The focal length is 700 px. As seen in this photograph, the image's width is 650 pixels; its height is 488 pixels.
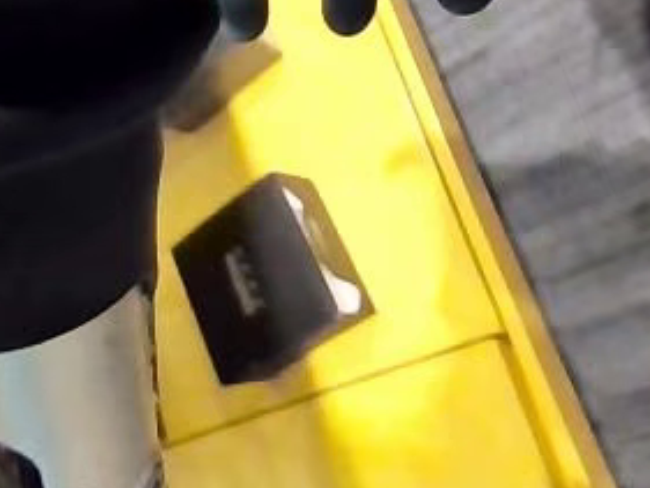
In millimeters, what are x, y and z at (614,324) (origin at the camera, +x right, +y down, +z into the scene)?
(231, 63, 602)

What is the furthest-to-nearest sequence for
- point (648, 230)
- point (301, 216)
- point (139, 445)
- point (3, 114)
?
point (648, 230) → point (301, 216) → point (139, 445) → point (3, 114)

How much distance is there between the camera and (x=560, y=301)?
2.041ft

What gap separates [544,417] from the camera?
41.1cm

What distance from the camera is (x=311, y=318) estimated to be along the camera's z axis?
437mm

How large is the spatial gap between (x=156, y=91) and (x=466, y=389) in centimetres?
38.8

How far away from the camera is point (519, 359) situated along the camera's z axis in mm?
419

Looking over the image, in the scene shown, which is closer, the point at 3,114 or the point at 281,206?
the point at 3,114

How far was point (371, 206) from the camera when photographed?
448 mm

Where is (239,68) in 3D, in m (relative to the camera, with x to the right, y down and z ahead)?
(-0.061, -0.127, 0.493)

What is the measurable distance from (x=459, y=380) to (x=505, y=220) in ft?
0.848

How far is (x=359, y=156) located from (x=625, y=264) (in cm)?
27.2

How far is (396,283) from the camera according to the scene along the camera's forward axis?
0.439m

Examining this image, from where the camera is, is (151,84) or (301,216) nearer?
(151,84)

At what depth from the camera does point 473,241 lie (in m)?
0.435

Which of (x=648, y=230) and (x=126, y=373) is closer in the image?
(x=126, y=373)

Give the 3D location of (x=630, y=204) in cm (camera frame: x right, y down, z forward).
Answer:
(24.6, -3.4, 60.0)

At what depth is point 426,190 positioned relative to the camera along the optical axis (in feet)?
1.425

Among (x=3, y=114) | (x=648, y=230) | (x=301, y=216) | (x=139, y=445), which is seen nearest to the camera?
(x=3, y=114)

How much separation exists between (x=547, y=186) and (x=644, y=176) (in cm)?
7.4

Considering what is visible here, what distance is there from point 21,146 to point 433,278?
396mm

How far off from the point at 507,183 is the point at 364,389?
289mm

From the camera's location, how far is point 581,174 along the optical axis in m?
0.620
